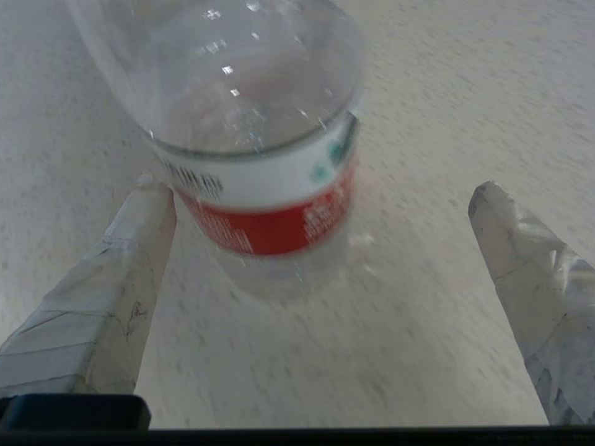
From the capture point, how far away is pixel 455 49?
26.9 cm

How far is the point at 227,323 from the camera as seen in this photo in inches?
7.60

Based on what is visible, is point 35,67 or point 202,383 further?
point 35,67

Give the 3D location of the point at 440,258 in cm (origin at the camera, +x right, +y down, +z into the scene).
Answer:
(7.2, 1.8, 20.3)

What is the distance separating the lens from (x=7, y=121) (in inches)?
10.46

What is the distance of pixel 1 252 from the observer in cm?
21.9

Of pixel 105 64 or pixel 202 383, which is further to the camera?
pixel 105 64

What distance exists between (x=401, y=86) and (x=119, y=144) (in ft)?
0.602

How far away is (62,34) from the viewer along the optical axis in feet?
1.001

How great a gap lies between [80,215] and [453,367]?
8.34 inches

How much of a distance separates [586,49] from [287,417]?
0.942ft

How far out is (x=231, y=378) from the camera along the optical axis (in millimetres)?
181

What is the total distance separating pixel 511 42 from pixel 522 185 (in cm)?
11.4

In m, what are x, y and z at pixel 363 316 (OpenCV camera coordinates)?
(0.032, 0.045, 0.192)

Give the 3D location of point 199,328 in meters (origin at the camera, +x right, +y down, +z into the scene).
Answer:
(-0.047, 0.051, 0.193)

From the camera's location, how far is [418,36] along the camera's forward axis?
0.277 meters

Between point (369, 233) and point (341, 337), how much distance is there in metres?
0.057

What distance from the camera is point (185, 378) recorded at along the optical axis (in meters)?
0.182

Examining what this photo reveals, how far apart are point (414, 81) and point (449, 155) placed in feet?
0.200

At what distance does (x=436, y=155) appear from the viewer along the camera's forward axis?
23.1cm
